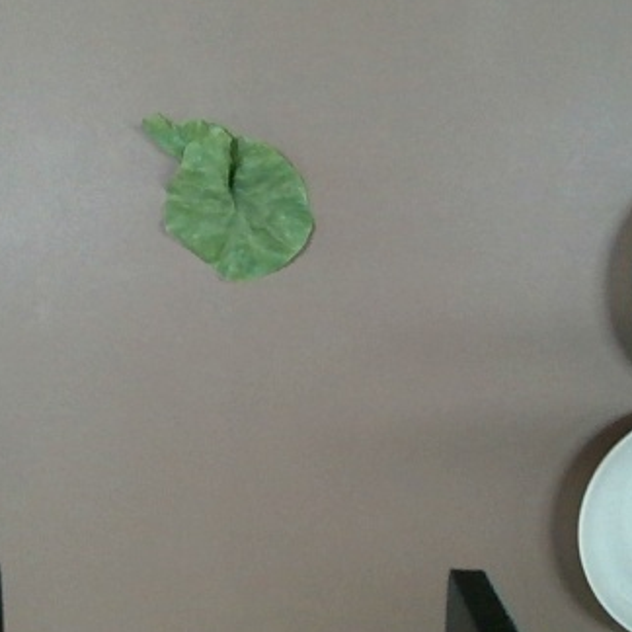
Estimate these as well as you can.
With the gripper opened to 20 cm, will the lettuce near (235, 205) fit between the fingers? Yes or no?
yes
